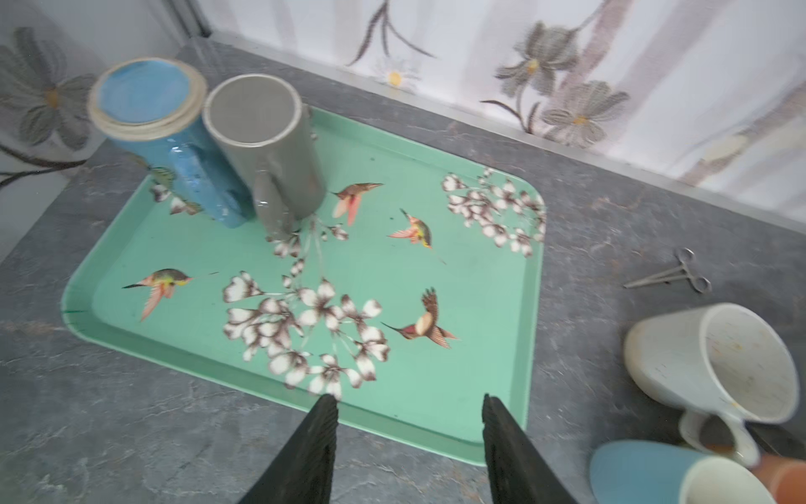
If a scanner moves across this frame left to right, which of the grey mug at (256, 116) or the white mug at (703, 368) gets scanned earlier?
the grey mug
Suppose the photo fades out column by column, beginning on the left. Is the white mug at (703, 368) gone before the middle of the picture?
no
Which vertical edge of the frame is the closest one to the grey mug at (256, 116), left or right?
left
